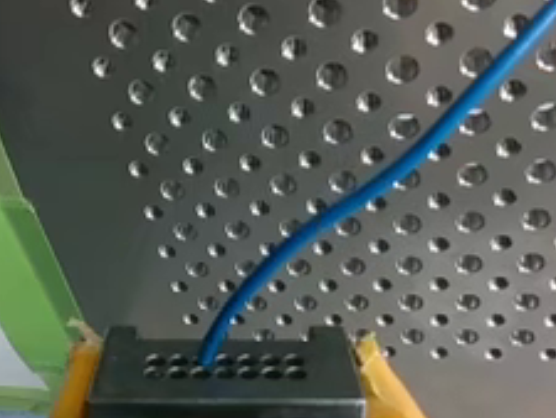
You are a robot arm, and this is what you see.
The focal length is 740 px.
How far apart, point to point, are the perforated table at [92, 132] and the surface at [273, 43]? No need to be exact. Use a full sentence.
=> As the crow flies, the perforated table at [92, 132] to the surface at [273, 43] is 7 centimetres.
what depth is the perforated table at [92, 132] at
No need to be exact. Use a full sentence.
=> In this image, the depth of the perforated table at [92, 132] is roughly 25 centimetres.
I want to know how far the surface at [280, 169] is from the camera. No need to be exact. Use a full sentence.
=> The depth at the surface at [280, 169] is 25 centimetres.
